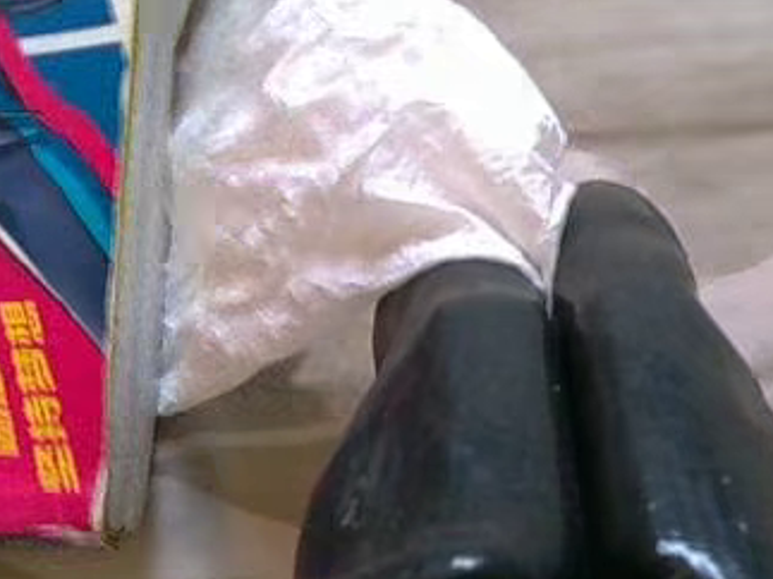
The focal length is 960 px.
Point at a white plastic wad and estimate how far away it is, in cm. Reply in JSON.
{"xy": [345, 139], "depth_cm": 10.0}
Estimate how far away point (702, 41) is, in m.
0.124
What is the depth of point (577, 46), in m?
0.120
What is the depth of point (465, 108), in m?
0.104
